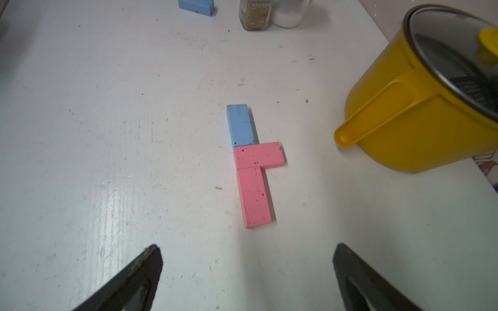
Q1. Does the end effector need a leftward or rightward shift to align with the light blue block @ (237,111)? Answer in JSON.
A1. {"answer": "left"}

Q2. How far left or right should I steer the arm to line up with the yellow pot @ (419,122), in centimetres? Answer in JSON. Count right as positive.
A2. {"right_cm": 17.6}

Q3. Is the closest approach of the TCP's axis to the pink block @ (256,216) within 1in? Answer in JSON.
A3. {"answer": false}

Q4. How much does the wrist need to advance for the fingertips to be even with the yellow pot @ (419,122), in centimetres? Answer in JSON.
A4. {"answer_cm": 11.4}

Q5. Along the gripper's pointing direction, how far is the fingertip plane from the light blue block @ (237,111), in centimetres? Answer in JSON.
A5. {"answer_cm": 17.4}

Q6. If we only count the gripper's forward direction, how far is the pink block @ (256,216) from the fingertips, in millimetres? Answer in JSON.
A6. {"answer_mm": 78}

